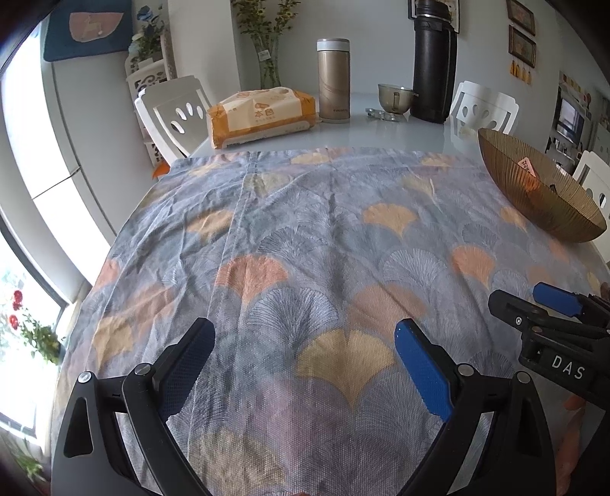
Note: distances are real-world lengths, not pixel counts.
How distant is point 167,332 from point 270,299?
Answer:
Just about 0.078 m.
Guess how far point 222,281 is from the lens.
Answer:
It's about 0.167 m away.
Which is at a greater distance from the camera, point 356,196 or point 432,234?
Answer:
Farther: point 356,196
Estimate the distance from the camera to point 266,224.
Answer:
It's about 0.209 m away.
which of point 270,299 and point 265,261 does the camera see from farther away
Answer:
That's point 265,261.
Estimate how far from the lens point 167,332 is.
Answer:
About 0.137 m.
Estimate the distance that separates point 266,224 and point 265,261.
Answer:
The distance is about 0.043 m.
